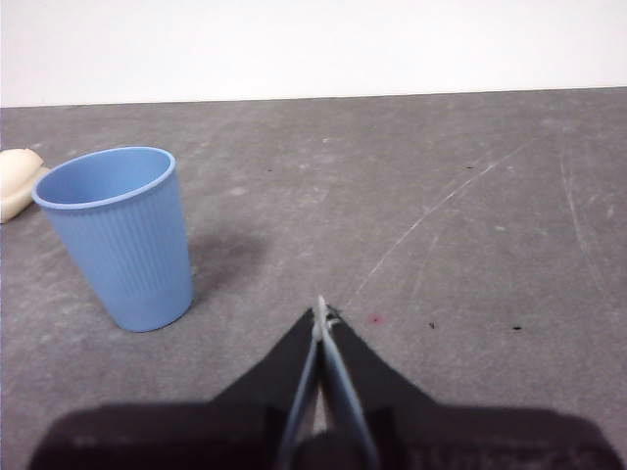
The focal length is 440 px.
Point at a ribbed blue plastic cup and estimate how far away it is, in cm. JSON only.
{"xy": [110, 203], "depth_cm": 24.1}
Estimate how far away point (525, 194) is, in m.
0.423
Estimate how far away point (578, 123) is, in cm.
55.8
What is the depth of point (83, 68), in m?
0.730
